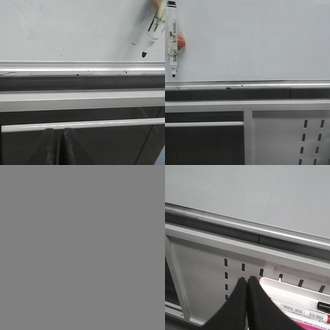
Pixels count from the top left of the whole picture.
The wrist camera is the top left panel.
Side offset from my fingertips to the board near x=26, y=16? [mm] left: 31
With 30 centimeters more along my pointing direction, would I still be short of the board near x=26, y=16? no
